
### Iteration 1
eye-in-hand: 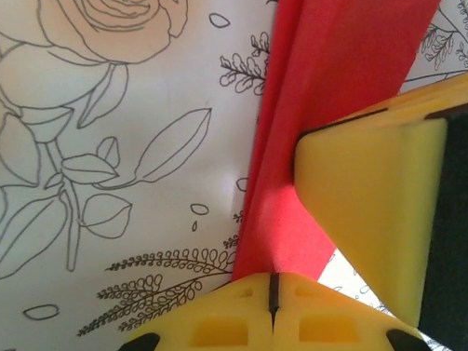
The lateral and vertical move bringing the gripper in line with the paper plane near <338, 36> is 2cm to the right and 6cm up.

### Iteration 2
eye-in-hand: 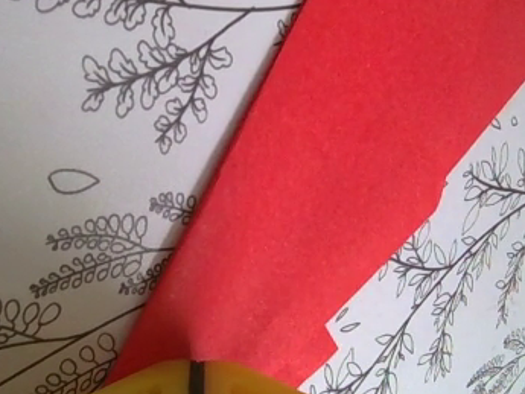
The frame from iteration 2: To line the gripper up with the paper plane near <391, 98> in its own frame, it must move 4cm up.
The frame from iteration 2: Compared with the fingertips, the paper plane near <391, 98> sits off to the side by 4cm to the right.
